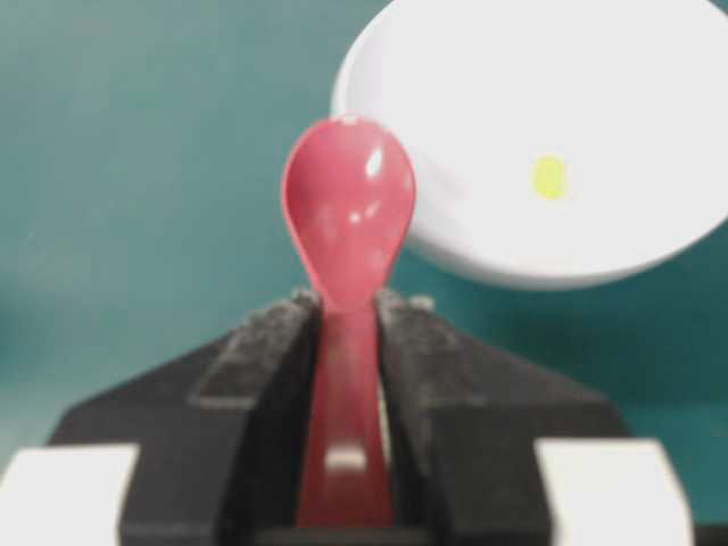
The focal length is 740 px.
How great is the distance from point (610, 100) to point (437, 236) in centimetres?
10.5

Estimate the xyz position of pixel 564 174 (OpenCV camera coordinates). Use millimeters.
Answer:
(85, -46, 307)

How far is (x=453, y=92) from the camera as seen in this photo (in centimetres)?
32.5

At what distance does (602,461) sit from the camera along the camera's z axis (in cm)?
7.8

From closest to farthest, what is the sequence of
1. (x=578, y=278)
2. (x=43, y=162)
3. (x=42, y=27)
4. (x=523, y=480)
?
(x=523, y=480)
(x=578, y=278)
(x=43, y=162)
(x=42, y=27)

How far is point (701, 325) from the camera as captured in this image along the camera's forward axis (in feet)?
0.950

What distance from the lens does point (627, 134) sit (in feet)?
1.021

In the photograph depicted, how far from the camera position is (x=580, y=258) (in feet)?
0.913

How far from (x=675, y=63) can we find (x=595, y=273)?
0.120 meters

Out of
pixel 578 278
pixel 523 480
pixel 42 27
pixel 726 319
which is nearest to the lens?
pixel 523 480

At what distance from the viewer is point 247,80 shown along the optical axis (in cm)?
37.8

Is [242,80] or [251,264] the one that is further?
[242,80]

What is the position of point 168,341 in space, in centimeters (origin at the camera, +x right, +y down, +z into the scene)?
(-7.9, 2.4, 30.6)

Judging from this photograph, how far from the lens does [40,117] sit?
376mm

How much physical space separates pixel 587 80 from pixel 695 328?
0.115 metres

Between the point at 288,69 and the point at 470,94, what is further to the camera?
the point at 288,69

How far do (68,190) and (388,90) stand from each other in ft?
0.529

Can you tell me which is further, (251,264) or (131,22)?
(131,22)

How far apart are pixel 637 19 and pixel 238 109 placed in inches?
7.39

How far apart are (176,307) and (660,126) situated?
0.700 feet

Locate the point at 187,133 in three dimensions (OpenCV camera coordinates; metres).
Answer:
(-0.085, -0.074, 0.363)

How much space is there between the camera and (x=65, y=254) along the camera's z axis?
332 mm

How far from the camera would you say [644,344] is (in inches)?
11.34
